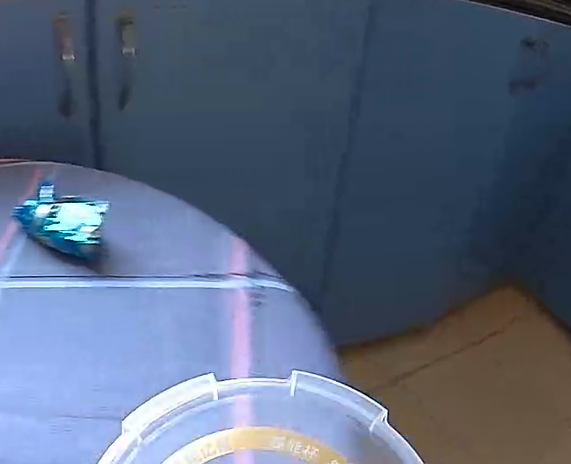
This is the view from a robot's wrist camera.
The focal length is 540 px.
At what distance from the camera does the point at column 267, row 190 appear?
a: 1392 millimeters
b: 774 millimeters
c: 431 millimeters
b
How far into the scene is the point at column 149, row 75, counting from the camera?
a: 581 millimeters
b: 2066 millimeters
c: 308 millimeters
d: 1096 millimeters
a
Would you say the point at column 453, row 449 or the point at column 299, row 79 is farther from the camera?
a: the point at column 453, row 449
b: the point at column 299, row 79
a
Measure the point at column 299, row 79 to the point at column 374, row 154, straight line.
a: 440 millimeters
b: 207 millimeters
b
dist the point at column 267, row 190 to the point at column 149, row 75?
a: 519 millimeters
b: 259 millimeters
b
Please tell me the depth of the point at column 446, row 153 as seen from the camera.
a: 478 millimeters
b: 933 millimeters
b
